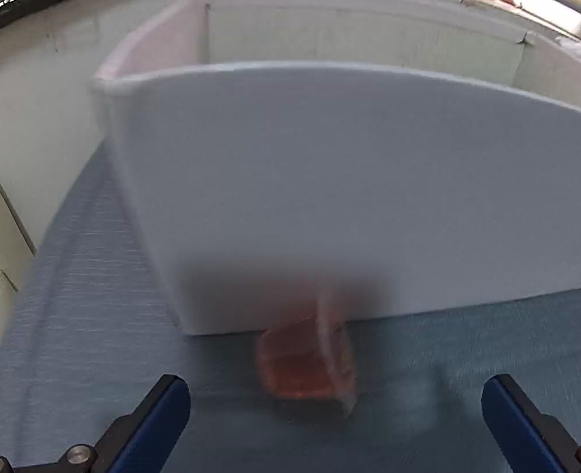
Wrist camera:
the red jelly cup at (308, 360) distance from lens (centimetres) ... 12.7
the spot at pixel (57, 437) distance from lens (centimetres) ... 11.8
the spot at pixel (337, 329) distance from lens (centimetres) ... 13.4
